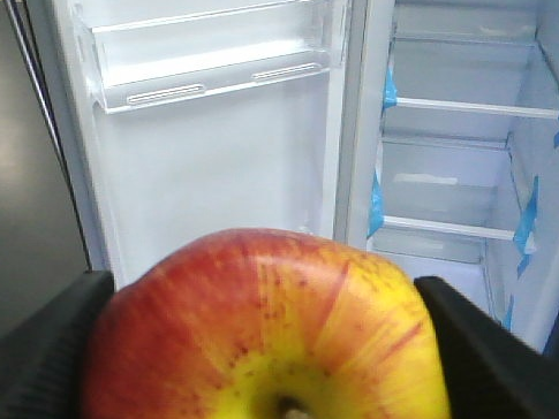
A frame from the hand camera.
Input: How far away does the surface at (423, 207) sit from the point where this was shot?
Output: I'd say 147.7 cm.
Input: distance camera the surface at (250, 243)
Output: 10.0 cm, roughly.
Input: What's the camera's distance to the surface at (128, 7)?
Output: 57.6 cm from the camera.
Input: In terms of distance to the camera, which is greater: the surface at (210, 10) or the surface at (84, 329)?
Output: The surface at (210, 10) is further away.
